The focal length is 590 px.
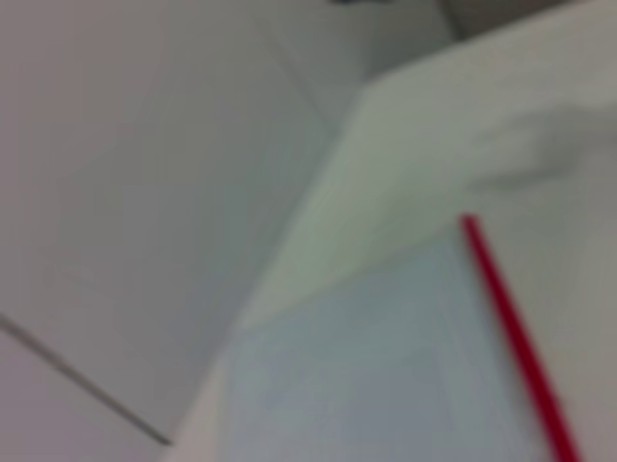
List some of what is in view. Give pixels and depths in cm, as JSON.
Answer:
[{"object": "bag", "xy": [366, 386], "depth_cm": 38.1}]

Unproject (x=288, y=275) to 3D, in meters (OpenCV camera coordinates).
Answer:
(-0.012, 0.037, 0.510)

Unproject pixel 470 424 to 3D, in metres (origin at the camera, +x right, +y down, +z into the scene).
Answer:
(0.091, 0.103, 0.319)

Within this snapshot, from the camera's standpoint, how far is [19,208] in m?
0.395

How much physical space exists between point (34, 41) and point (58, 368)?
225 mm

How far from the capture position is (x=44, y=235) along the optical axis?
40.6 centimetres

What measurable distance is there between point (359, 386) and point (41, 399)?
0.214 m

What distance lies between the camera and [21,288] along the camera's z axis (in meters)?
0.394

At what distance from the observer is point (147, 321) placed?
45.7 centimetres

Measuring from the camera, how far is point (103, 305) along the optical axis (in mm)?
433

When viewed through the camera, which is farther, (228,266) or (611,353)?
(228,266)

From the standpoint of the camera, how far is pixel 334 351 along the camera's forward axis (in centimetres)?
42.0

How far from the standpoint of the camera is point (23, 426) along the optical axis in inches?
15.40

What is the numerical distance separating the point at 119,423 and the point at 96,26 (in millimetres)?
294

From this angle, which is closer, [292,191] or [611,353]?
[611,353]

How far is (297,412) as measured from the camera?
15.81 inches

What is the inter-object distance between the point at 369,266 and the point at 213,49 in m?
0.234
